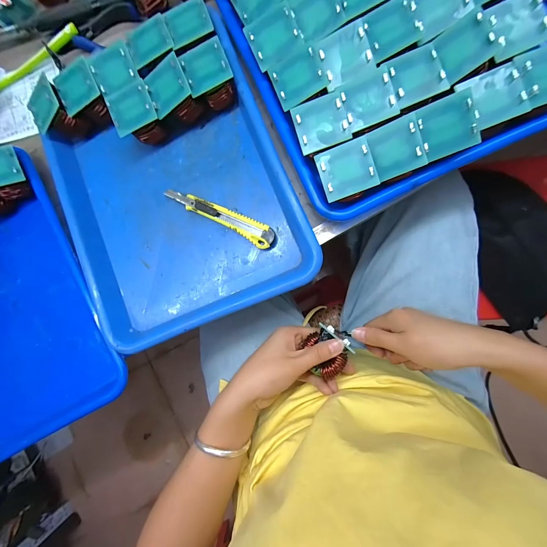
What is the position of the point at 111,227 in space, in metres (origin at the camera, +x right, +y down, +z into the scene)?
(-0.199, -0.057, 0.324)

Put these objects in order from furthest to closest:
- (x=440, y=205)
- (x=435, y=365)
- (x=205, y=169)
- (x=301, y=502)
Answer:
(x=440, y=205), (x=205, y=169), (x=435, y=365), (x=301, y=502)

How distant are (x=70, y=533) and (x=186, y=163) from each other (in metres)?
1.68

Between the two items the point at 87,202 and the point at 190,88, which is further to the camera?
the point at 87,202

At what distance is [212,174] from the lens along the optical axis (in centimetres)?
31.1

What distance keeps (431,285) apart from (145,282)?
0.36m

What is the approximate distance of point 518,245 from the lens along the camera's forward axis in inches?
15.81

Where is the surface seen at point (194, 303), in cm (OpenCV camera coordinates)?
(-9.0, 3.5, 30.1)

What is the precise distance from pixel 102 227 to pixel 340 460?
0.35 metres

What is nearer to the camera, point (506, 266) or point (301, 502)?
point (301, 502)

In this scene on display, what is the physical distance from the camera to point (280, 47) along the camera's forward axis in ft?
0.84

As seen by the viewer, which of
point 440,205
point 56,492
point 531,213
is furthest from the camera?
point 56,492

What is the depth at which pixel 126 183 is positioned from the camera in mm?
327

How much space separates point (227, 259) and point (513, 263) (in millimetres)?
446

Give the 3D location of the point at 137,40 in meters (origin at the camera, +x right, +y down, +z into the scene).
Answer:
(-0.144, -0.247, 0.279)

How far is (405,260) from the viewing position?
35.8cm

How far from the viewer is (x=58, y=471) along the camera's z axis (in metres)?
1.15

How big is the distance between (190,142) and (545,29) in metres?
0.35

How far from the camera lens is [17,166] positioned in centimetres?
30.8

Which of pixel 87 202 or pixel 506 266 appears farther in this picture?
pixel 506 266

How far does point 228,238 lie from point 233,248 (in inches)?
0.52

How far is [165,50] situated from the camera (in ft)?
0.90

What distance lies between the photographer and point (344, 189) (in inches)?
9.50
